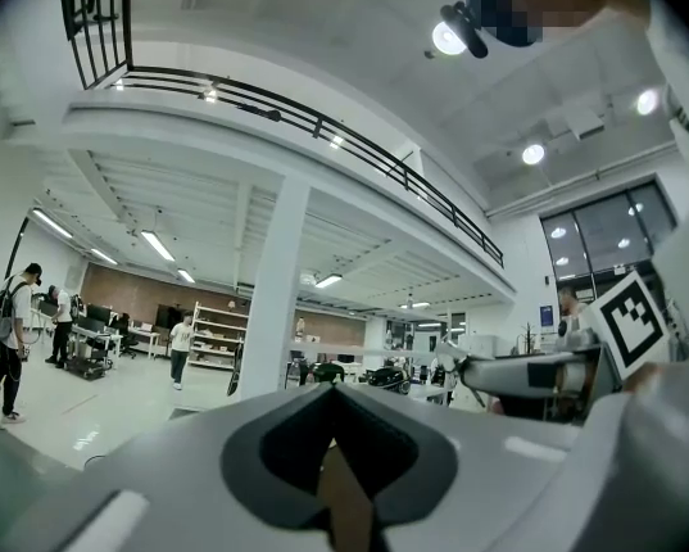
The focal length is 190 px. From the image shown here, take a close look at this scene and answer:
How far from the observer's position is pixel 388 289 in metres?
4.62

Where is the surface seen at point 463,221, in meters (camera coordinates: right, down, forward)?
(2.397, -1.125, 3.564)

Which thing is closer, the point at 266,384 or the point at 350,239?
the point at 266,384

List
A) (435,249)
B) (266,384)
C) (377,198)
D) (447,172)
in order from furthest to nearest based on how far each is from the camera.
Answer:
(447,172) → (435,249) → (377,198) → (266,384)

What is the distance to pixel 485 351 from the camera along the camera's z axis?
3702 millimetres

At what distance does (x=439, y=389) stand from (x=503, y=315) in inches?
139.26

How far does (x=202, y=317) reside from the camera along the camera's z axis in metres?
4.35

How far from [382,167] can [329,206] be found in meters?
1.31

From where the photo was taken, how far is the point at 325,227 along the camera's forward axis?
237.9 cm

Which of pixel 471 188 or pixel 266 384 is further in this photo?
pixel 471 188

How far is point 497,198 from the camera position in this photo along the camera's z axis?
4.45 meters

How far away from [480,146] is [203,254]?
20.622 feet

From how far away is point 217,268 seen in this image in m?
4.15

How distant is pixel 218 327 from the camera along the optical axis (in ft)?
14.79

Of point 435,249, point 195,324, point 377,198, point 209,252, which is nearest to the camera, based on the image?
point 377,198

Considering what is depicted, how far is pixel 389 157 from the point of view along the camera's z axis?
93.55 inches

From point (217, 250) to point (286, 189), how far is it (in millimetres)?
2690

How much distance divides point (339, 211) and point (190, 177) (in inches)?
60.80

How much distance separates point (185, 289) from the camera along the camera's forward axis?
14.261 ft

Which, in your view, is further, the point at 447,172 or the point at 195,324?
the point at 195,324

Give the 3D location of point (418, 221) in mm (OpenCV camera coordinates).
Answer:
(797, -591, 2002)

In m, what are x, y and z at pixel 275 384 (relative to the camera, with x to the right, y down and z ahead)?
(-0.396, 0.623, 0.971)

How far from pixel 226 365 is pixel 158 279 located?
120.23 inches
